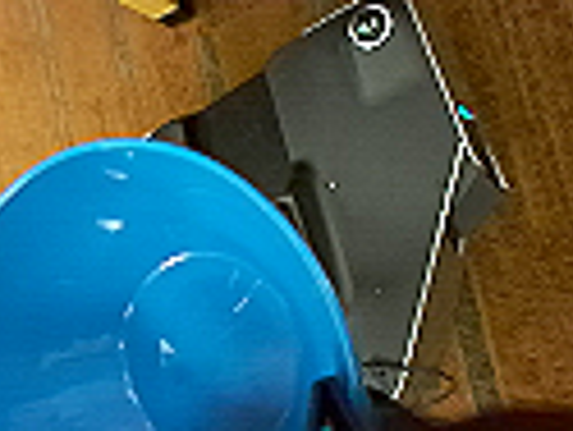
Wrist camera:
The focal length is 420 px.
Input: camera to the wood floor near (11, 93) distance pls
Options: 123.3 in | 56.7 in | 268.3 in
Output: 56.7 in
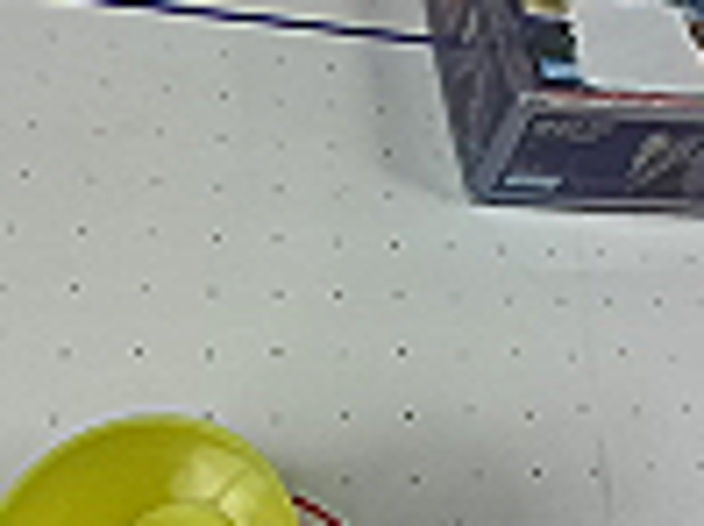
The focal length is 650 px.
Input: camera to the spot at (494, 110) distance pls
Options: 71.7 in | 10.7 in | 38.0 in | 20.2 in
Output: 10.7 in
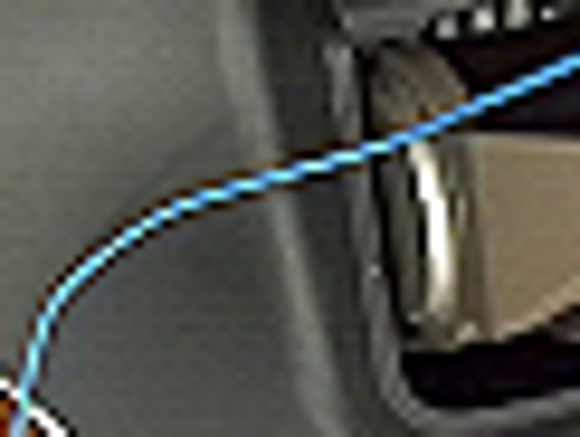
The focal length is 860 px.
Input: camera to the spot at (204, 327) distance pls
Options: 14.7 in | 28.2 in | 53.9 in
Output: 14.7 in
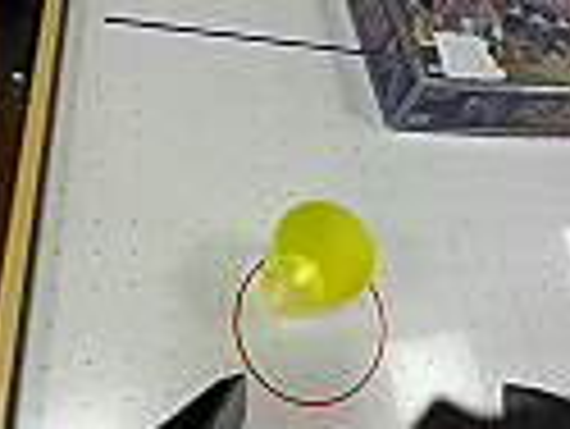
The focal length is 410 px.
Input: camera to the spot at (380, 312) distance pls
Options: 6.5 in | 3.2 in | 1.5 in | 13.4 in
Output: 13.4 in
